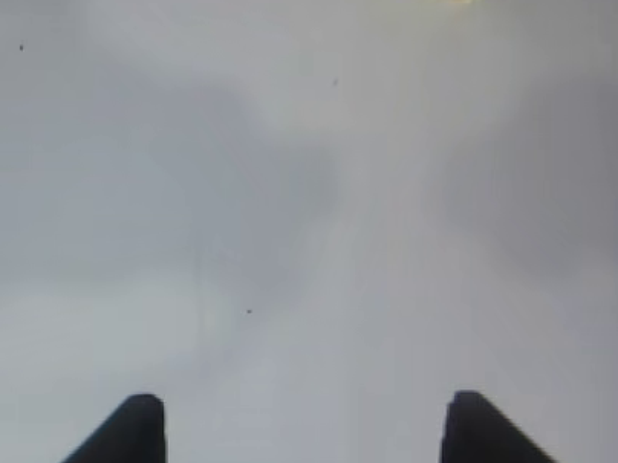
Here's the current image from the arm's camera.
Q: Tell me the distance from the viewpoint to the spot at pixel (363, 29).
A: 25.0 cm
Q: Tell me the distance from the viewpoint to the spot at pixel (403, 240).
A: 25.0 cm
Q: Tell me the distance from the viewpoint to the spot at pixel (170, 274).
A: 25.0 cm
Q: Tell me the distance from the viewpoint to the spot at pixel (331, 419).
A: 25.1 cm
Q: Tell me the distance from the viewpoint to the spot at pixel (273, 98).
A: 25.0 cm
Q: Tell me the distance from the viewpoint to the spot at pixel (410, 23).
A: 25.0 cm
